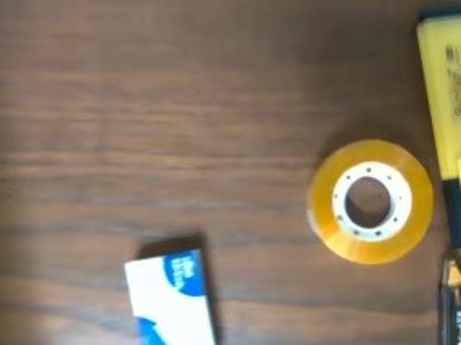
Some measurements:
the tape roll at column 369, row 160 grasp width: 2.2 in
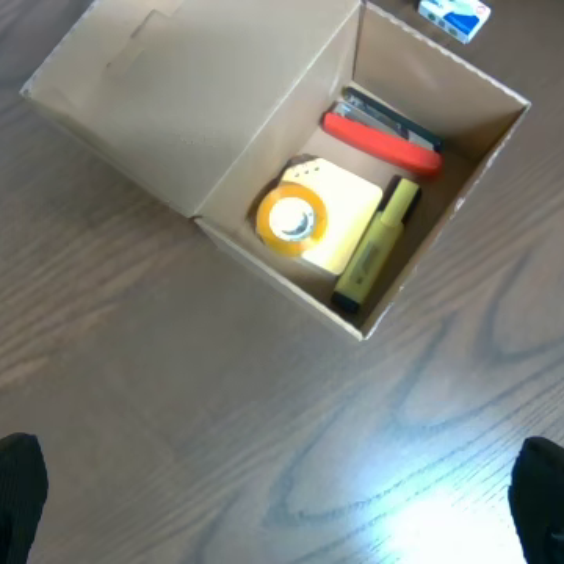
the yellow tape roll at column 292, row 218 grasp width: 2.1 in
